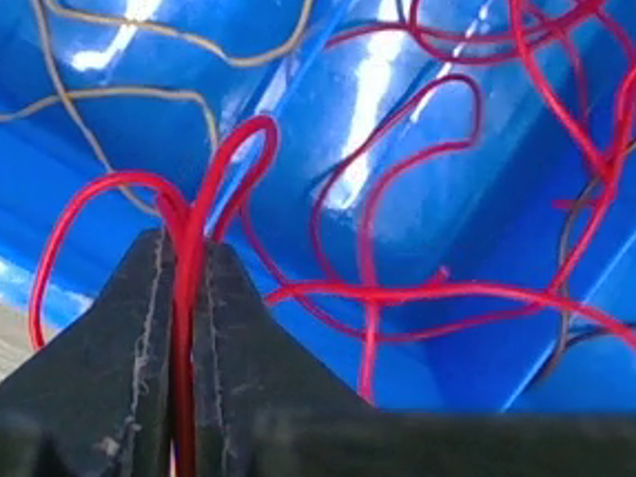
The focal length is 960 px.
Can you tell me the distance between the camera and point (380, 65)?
0.26m

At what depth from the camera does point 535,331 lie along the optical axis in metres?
0.24

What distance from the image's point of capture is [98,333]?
10.0 cm

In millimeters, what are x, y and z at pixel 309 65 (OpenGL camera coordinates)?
(-3, 47, -261)

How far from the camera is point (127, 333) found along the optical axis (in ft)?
0.33

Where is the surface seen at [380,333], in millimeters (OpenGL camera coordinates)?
(17, -27, -280)

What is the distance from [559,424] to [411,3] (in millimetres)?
233

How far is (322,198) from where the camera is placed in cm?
27.6

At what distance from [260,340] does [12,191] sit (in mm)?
135

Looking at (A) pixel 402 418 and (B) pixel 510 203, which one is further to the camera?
(B) pixel 510 203

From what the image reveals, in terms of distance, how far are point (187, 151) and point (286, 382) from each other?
7.29 inches

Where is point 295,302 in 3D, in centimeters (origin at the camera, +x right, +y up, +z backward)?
(-0.7, -1.8, -27.5)

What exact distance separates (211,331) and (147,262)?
2.7 centimetres

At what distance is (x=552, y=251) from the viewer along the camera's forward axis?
0.25 meters

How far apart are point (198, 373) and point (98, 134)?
18.3 centimetres

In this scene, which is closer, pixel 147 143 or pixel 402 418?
pixel 402 418

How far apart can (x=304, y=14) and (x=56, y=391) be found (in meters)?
0.19

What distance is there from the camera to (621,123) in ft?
0.75

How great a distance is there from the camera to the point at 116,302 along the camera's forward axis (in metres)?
0.11

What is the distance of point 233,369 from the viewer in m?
0.09
